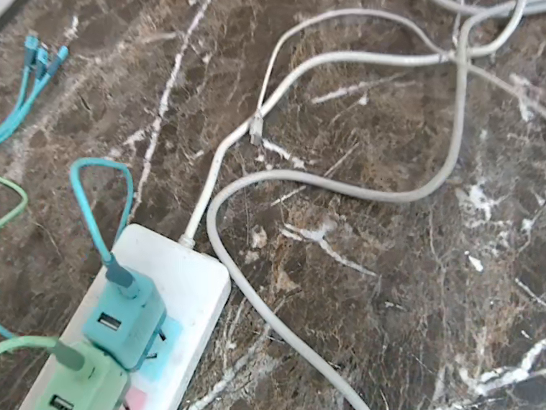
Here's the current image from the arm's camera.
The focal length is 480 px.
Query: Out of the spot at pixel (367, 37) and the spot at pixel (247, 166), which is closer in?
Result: spot at pixel (247, 166)
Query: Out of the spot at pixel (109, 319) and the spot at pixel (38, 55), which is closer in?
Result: spot at pixel (109, 319)
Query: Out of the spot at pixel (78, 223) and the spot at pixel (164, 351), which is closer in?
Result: spot at pixel (164, 351)
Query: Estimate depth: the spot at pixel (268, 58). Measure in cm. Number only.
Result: 42.4
